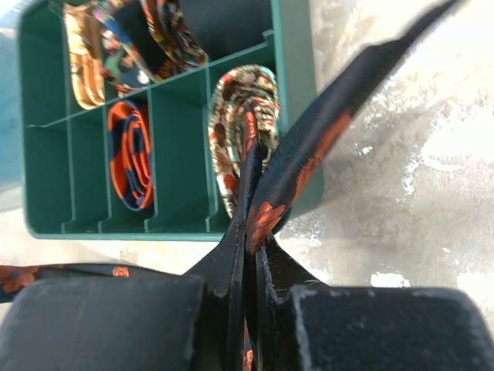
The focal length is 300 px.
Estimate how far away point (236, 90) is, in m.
0.205
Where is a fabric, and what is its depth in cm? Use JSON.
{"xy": [129, 146], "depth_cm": 27.6}
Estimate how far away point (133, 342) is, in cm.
2.9
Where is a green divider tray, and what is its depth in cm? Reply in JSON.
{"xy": [81, 187], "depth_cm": 30.3}
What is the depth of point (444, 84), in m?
0.195
